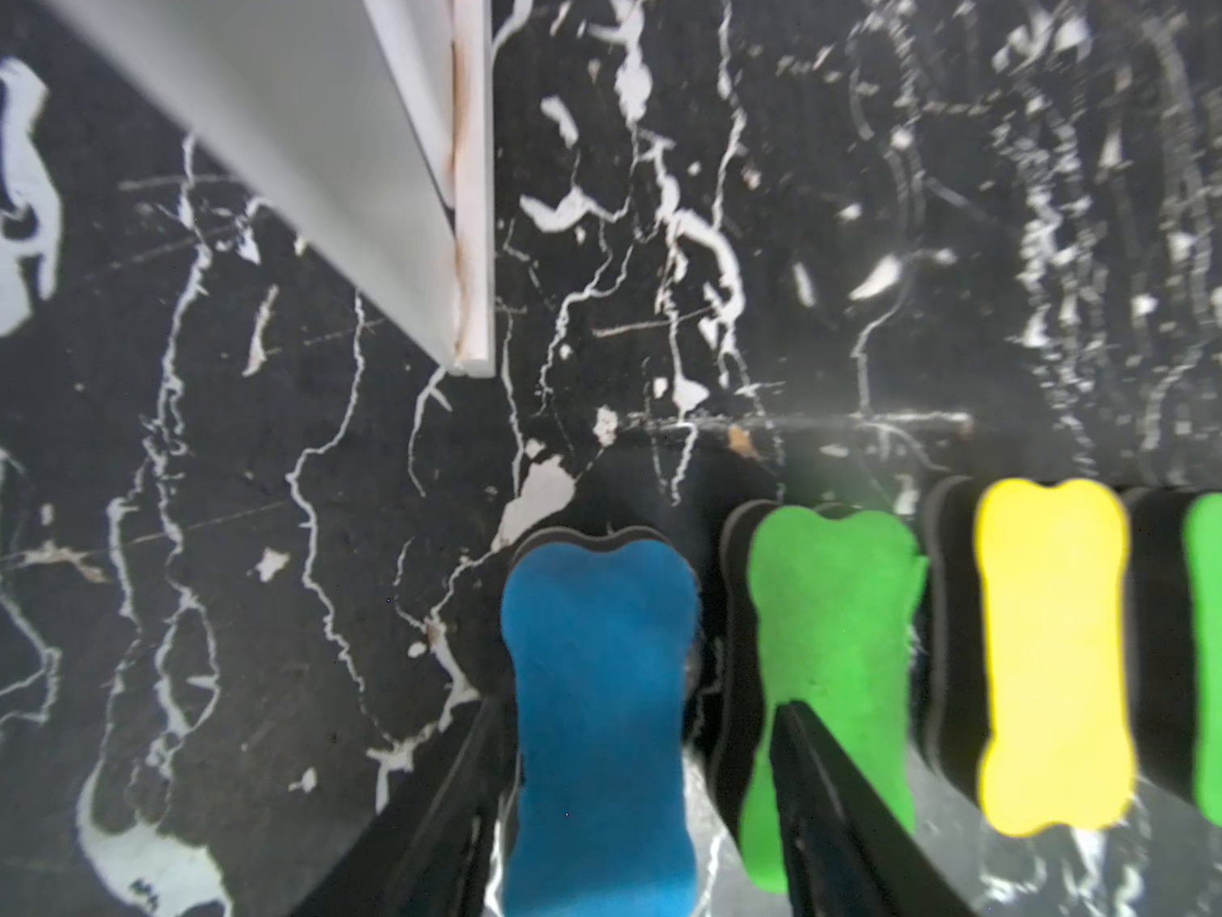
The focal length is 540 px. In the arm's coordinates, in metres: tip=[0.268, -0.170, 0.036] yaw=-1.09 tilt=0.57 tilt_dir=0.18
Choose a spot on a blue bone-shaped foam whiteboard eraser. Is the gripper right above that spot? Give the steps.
Blue bone-shaped foam whiteboard eraser: pixel (596, 622)
Where the gripper would land: (636, 713)
Offset right in the picture ≈ -0.007 m
Offset up in the picture ≈ 0.016 m
Picture right, in the arm's axes = (cos(yaw), sin(yaw)) = (cos(-1.09), sin(-1.09)) = (0.462, -0.887)
Picture up, in the arm's axes = (-sin(yaw), cos(yaw)) = (0.887, 0.462)
Move = offset right × picture right + offset up × picture up = -0.007 × (0.462, -0.887) + 0.016 × (0.887, 0.462) = (0.011, 0.014) m
Goal = tip + move = (0.268, -0.170) + (0.011, 0.014) = (0.279, -0.156) m
Length of the move = √(0.011² + 0.014²) = 0.018 m
Lined up (within 0.02 m)? 0.018 < 0.02, so yes
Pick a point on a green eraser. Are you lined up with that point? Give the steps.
Green eraser: pixel (831, 622)
Where the gripper would land: (636, 713)
Offset right in the picture ≈ 0.040 m
Offset up in the picture ≈ 0.014 m
Picture right, in the arm's axes = (cos(yaw), sin(yaw)) = (cos(-1.09), sin(-1.09)) = (0.462, -0.887)
Picture up, in the arm's axes = (-sin(yaw), cos(yaw)) = (0.887, 0.462)
Move = offset right × picture right + offset up × picture up = 0.040 × (0.462, -0.887) + 0.014 × (0.887, 0.462) = (0.031, -0.029) m
Goal = tip + move = (0.268, -0.170) + (0.031, -0.029) = (0.299, -0.199) m
Length of the move = √(0.031² + (-0.029)²) = 0.042 m
Lined up (within 0.02 m)? 0.042 ≥ 0.02, so no
